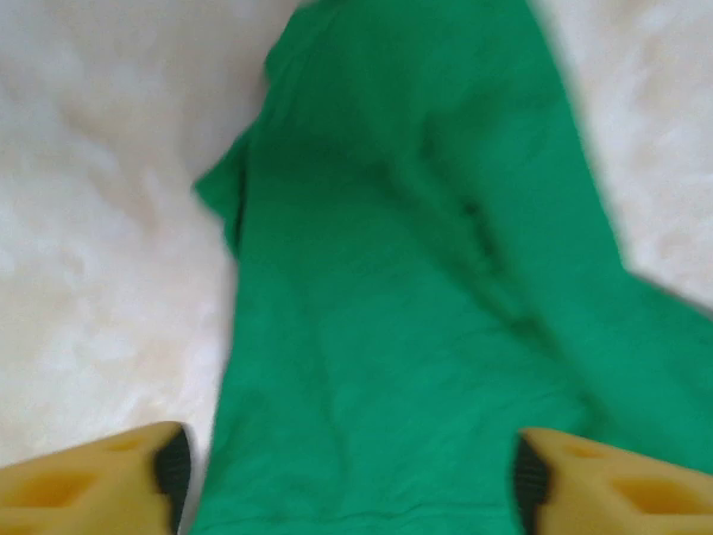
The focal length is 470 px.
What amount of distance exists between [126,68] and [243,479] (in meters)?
0.161

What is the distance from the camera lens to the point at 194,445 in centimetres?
17.9

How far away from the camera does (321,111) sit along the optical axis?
17.7 centimetres

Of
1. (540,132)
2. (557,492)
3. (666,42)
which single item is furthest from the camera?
(666,42)

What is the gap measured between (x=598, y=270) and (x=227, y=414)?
0.545 feet

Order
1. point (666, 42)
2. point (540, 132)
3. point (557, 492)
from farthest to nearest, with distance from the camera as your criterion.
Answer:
point (666, 42), point (540, 132), point (557, 492)

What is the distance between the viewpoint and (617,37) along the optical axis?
24.4cm

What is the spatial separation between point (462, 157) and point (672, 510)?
139mm

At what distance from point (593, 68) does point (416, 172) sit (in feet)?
0.425

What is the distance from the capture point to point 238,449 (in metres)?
0.181

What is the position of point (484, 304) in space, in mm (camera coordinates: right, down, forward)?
(55, 16, 201)

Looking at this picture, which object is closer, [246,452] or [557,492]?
[557,492]

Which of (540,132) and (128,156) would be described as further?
(540,132)

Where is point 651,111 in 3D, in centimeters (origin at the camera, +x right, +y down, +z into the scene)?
(15.9, -8.4, 25.4)

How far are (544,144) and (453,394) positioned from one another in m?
0.111

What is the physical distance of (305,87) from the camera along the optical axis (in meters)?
0.174

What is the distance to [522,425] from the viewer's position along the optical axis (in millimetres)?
212

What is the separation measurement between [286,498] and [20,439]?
0.329ft

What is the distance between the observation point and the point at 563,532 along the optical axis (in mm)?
75

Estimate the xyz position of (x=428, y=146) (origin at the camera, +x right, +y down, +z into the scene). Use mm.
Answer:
(28, -47, 183)

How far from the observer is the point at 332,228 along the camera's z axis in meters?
0.180

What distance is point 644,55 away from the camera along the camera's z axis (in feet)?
0.821
